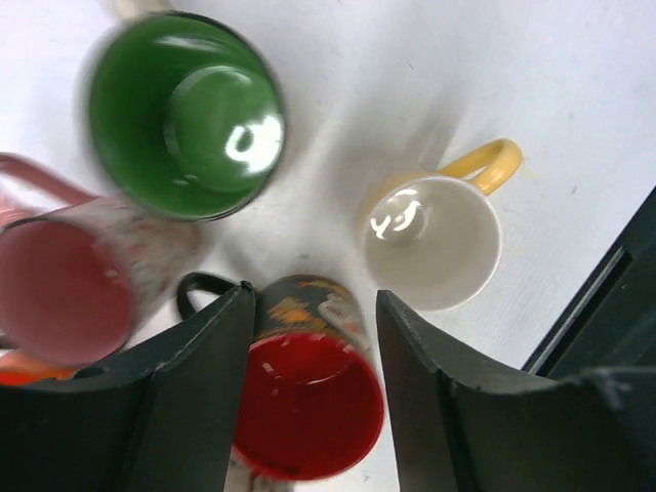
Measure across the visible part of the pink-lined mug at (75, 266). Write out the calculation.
True size ≈ 9.9 cm
Opposite edges: (41, 357), (103, 197)
Size in pixels = √((103 - 41)² + (357 - 197)²) = 172 px
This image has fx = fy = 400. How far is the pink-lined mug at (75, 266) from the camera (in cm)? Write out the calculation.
Distance from the camera = focal length · true size / size in pixels = 400 · 9.9 / 172 = 23.0 cm
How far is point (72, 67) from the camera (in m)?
0.287
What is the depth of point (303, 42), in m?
0.287
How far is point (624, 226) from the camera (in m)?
0.327
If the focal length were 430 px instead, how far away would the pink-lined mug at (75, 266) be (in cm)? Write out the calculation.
Distance from the camera = focal length · true size / size in pixels = 430 · 9.9 / 172 = 24.8 cm
